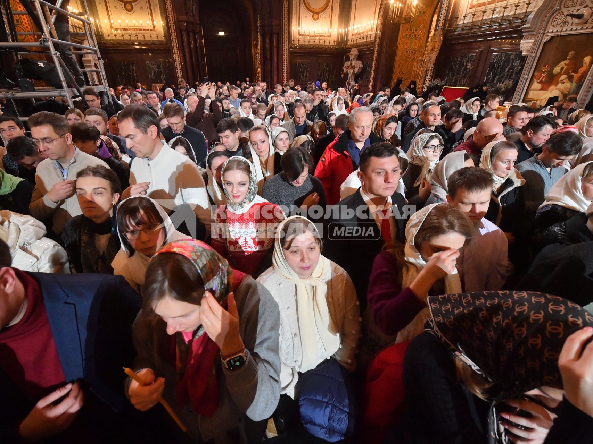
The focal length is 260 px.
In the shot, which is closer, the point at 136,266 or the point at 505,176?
the point at 136,266

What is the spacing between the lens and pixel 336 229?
240cm

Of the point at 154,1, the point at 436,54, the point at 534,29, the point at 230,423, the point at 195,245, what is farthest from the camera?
the point at 154,1

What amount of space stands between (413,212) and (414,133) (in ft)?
9.49

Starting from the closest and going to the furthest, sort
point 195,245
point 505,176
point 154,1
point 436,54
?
point 195,245, point 505,176, point 436,54, point 154,1

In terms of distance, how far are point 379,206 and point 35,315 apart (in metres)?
2.30

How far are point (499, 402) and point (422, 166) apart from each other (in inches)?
120

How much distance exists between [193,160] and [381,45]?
1546 centimetres

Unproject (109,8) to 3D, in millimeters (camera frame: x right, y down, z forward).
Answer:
(-10934, -12411, 14296)

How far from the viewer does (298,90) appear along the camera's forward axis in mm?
14534

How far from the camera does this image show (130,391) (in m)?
1.14

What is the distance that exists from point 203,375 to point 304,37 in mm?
21810

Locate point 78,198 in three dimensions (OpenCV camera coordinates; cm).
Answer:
(-159, -17, 177)

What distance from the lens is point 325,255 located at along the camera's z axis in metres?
2.61

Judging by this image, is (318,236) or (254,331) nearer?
(254,331)

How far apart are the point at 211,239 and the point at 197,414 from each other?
156 centimetres

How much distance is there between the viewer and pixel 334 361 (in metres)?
1.90

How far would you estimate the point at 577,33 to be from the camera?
774 cm

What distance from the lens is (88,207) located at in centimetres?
181

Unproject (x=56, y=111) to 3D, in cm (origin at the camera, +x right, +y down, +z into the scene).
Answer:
(-463, -213, 467)

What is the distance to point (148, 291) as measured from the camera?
98 centimetres

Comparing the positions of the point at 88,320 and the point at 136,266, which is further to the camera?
the point at 136,266

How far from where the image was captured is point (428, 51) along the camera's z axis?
40.5 ft
